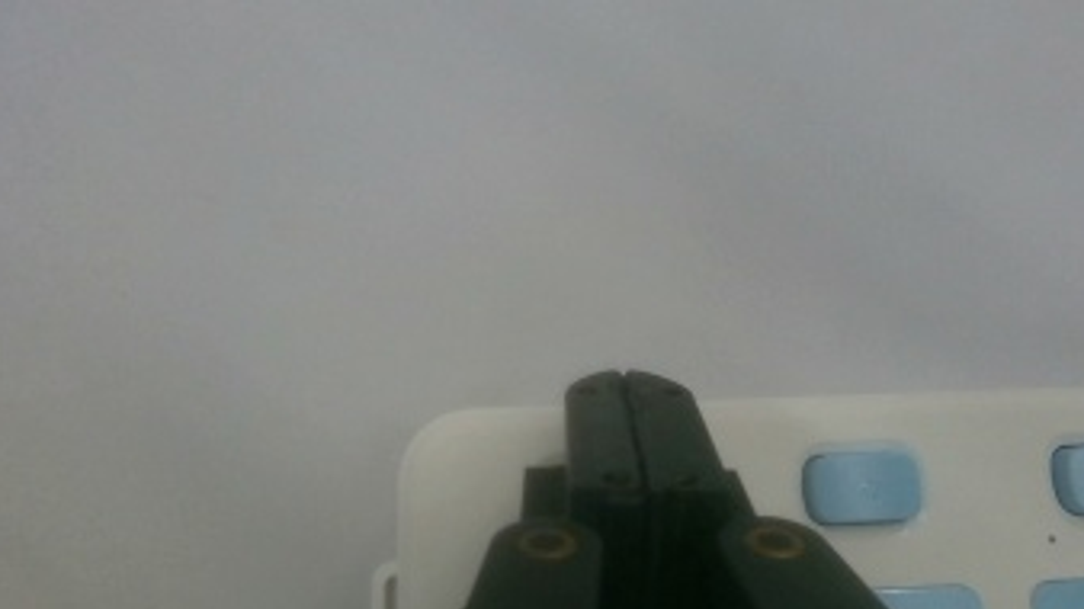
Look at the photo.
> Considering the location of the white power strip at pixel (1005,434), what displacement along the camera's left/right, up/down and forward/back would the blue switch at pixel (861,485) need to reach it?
Right 27 millimetres / up 8 millimetres / forward 5 millimetres.
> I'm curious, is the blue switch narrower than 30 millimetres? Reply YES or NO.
YES.
